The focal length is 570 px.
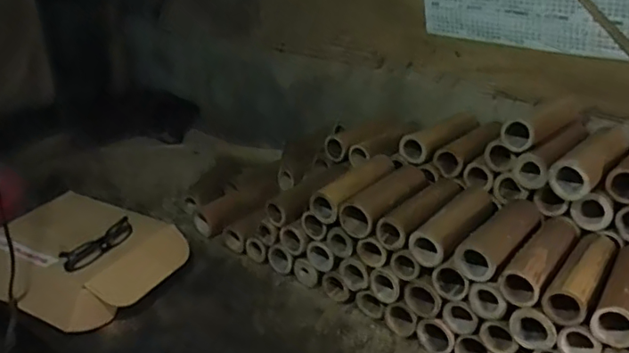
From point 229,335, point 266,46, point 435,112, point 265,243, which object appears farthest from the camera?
point 266,46

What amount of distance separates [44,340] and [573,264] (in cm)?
82.4

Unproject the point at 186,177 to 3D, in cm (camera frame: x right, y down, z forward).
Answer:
(-29.0, 0.3, 129.4)

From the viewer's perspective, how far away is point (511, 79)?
1.05 metres

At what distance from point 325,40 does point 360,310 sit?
2.006ft

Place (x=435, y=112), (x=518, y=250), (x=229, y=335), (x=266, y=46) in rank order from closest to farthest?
(x=518, y=250) → (x=229, y=335) → (x=435, y=112) → (x=266, y=46)

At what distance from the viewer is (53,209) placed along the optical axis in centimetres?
99.3

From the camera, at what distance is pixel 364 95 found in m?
1.23

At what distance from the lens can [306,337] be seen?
84.9 centimetres

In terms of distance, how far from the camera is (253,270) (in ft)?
3.34

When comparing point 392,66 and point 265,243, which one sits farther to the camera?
point 392,66

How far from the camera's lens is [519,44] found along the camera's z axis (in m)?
0.99

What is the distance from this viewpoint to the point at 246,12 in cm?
135.7

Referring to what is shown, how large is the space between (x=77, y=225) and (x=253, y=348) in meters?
0.39

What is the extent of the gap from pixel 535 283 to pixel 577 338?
8.1 cm

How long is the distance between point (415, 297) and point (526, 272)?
0.18m

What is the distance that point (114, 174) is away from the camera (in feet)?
4.46

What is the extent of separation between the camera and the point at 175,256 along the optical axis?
93.8cm

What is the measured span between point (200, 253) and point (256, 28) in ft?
1.88

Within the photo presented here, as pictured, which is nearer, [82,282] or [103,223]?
[82,282]

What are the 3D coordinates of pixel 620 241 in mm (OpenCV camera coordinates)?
(432, 91, 799)

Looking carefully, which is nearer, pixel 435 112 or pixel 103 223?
pixel 103 223

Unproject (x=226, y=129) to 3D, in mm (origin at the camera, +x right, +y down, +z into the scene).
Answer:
(-234, -125, 1523)
